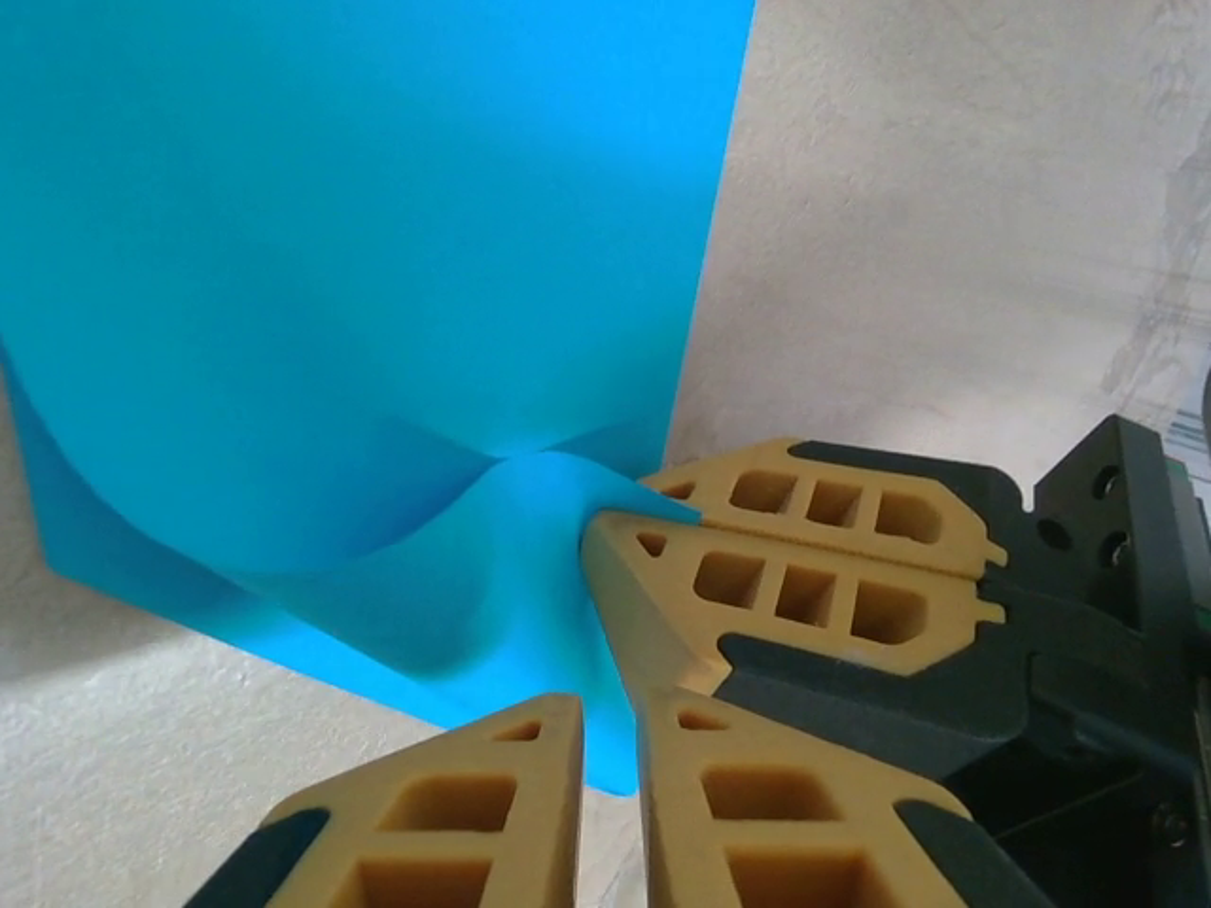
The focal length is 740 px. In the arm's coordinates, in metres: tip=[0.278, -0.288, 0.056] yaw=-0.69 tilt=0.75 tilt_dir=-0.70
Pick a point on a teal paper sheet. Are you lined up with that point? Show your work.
Teal paper sheet: pixel (351, 263)
Spot straight below the gripper: (453, 591)
Error right in the picture ≈ -0.008 m
Error up in the picture ≈ 0.053 m
Picture right, in the arm's axes = (cos(yaw), sin(yaw)) = (cos(-0.69), sin(-0.69)) = (0.771, -0.637)
Picture up, in the arm's axes = (-sin(yaw), cos(yaw)) = (0.637, 0.771)
Move = error right * picture right + error up * picture up = -0.008 * (0.771, -0.637) + 0.053 * (0.637, 0.771) = (0.028, 0.046) m
Target = tip + move = (0.278, -0.288) + (0.028, 0.046) = (0.306, -0.242) m
Distance to move = sqrt(0.028^2 + 0.046^2) = 0.054 m
Lined up (within 0.02 m)? 0.054 >= 0.02, so no
